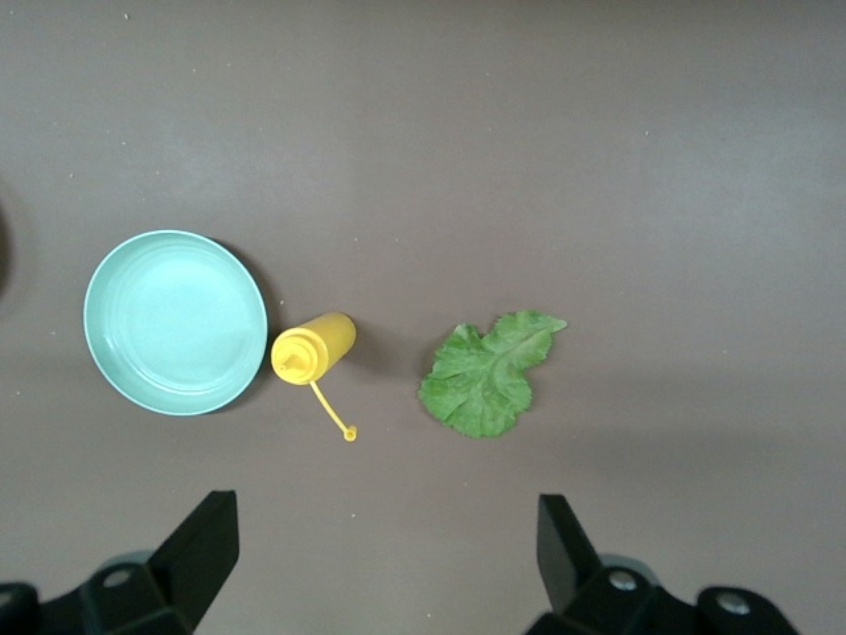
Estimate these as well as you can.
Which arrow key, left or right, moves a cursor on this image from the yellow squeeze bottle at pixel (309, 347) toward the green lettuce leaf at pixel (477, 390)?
right

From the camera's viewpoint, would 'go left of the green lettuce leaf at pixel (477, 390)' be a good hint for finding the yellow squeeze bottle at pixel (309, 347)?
yes

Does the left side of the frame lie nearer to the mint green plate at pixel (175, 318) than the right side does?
yes

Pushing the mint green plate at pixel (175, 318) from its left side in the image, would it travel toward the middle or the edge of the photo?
the middle

